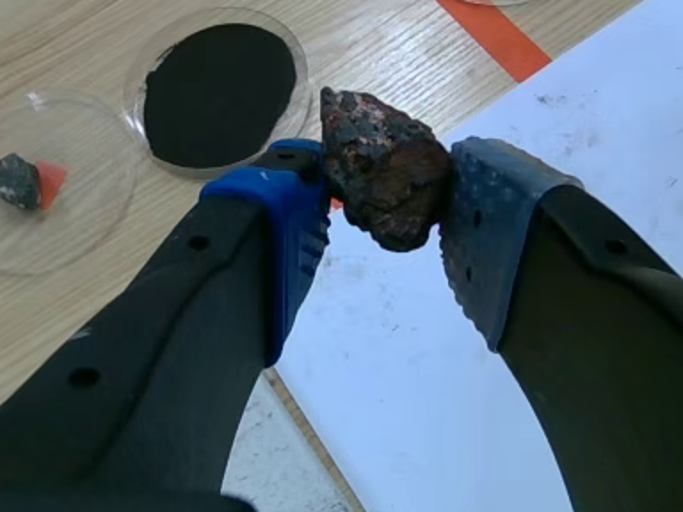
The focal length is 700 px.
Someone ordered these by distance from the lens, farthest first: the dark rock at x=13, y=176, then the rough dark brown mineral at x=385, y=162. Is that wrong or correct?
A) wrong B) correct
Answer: B)
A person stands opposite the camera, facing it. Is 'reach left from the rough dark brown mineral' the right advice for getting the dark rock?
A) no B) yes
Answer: A)
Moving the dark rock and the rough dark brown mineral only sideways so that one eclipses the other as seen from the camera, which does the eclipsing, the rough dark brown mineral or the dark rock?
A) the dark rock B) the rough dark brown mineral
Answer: B)
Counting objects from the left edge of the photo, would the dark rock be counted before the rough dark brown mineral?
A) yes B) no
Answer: A)
